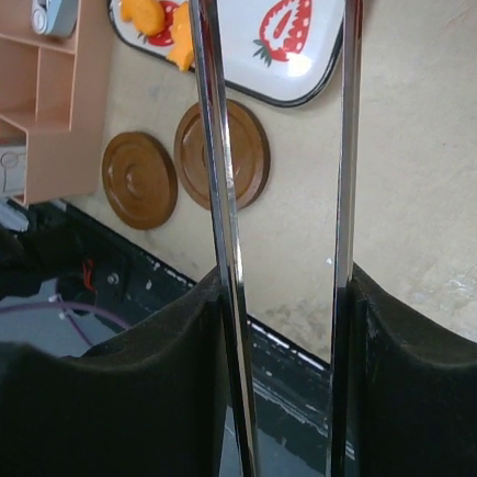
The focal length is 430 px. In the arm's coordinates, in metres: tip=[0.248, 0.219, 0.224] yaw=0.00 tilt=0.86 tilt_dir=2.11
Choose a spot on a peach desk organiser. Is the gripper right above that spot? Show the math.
Peach desk organiser: pixel (45, 92)
Going straight down, the gripper lands at: (429, 196)
Error right in the image ~ -0.390 m
Error up in the image ~ 0.093 m
Image right, in the arm's axes = (cos(yaw), sin(yaw)) = (cos(0.00), sin(0.00)) = (1.000, 0.000)
Image up, in the arm's axes = (-sin(yaw), cos(yaw)) = (0.000, 1.000)
Move = error right * image right + error up * image up = -0.390 * (1.000, 0.000) + 0.093 * (0.000, 1.000) = (-0.390, 0.093) m
Goal = tip + move = (0.248, 0.219) + (-0.390, 0.093) = (-0.142, 0.312) m
Distance to move = sqrt((-0.390)**2 + 0.093**2) = 0.401 m
Lined up (within 0.02 m)? 0.401 >= 0.02, so no
